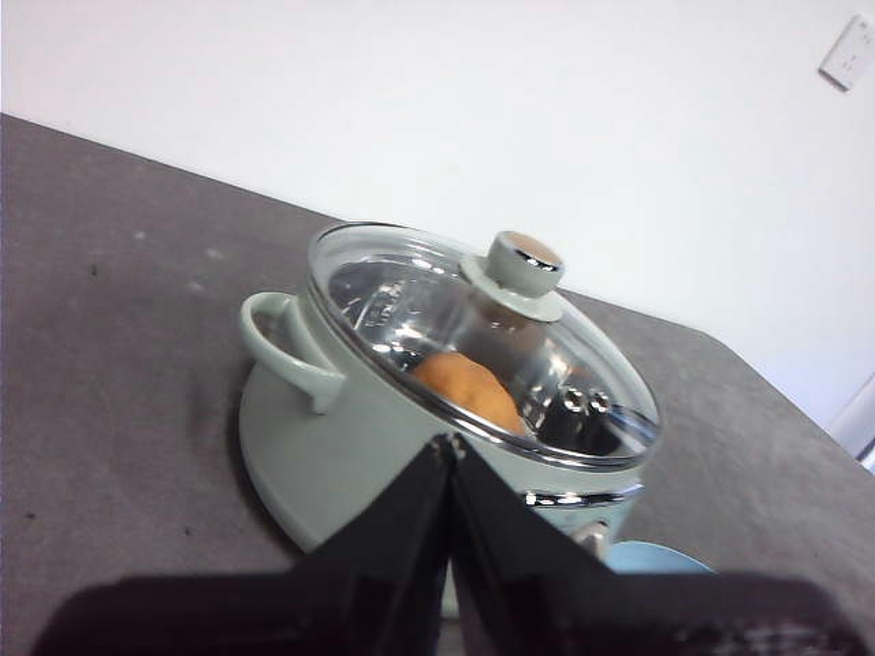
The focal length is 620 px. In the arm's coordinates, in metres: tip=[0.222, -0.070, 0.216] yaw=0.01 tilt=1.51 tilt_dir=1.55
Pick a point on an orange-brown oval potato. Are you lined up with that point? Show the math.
Orange-brown oval potato: pixel (451, 375)
Going straight down, the gripper lands: below the picture
Gap right in the picture ≈ 0.049 m
Gap up in the picture ≈ 0.233 m
Picture right, in the arm's axes = (cos(yaw), sin(yaw)) = (cos(0.01), sin(0.01)) = (1.000, 0.010)
Picture up, in the arm's axes = (-sin(yaw), cos(yaw)) = (-0.010, 1.000)
Move = gap right · picture right + gap up · picture up = 0.049 · (1.000, 0.010) + 0.233 · (-0.010, 1.000) = (0.047, 0.233) m
New position = tip + move = (0.222, -0.070) + (0.047, 0.233) = (0.269, 0.163) m
Distance to move = √(0.047² + 0.233²) = 0.238 m
Lined up (within 0.02 m)? 0.238 ≥ 0.02, so no
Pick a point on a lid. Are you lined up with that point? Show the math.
Lid: pixel (576, 392)
Going straight down, the gripper lands: below the picture
Gap right in the picture ≈ 0.147 m
Gap up in the picture ≈ 0.279 m
Picture right, in the arm's axes = (cos(yaw), sin(yaw)) = (cos(0.01), sin(0.01)) = (1.000, 0.010)
Picture up, in the arm's axes = (-sin(yaw), cos(yaw)) = (-0.010, 1.000)
Move = gap right · picture right + gap up · picture up = 0.147 · (1.000, 0.010) + 0.279 · (-0.010, 1.000) = (0.144, 0.280) m
New position = tip + move = (0.222, -0.070) + (0.144, 0.280) = (0.366, 0.210) m
Distance to move = √(0.144² + 0.280²) = 0.315 m
Lined up (within 0.02 m)? 0.315 ≥ 0.02, so no
